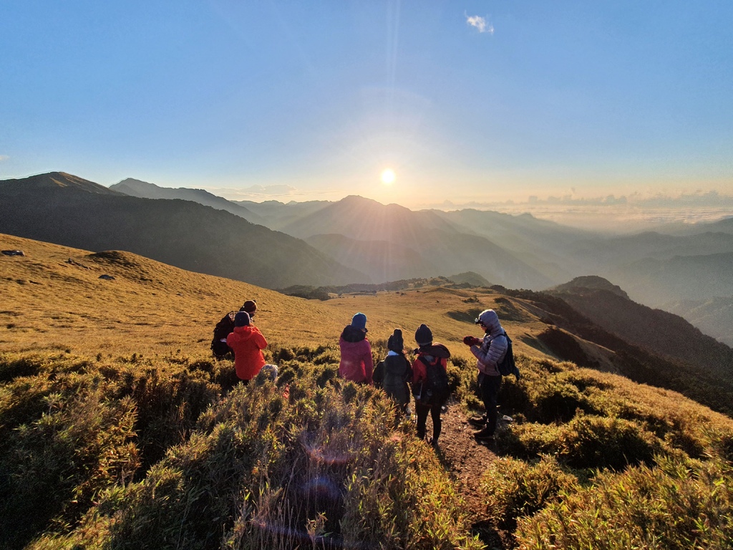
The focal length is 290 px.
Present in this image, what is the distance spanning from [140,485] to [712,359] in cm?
8758

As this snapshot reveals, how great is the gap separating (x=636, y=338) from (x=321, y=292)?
73425 millimetres

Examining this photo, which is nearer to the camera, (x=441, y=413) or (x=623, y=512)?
(x=623, y=512)

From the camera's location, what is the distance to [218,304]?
100ft

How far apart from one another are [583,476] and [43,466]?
22.2ft

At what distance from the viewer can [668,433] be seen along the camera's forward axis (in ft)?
15.9

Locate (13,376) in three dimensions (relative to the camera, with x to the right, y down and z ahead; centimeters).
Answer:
(-665, 191, 546)

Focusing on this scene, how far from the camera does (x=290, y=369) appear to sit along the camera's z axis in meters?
9.34

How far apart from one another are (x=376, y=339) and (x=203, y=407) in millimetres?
10965

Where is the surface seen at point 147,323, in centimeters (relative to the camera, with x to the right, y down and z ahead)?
(-1402, 310, 1855)

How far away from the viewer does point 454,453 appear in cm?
580

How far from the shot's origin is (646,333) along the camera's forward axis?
6838cm

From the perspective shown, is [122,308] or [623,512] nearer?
[623,512]

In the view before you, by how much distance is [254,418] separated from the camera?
3.79 m

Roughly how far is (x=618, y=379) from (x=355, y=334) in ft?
31.0

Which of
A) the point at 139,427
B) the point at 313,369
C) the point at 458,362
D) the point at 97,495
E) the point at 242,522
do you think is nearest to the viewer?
the point at 242,522

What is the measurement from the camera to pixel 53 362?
5855mm

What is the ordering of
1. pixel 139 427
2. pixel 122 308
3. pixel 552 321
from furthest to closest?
1. pixel 552 321
2. pixel 122 308
3. pixel 139 427

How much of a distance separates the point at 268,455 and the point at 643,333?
3698 inches

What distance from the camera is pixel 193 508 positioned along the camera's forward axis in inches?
106

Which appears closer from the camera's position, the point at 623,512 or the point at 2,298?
the point at 623,512

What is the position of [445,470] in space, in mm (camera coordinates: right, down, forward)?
(1248, 3078, 4566)

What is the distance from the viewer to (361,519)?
8.16 feet
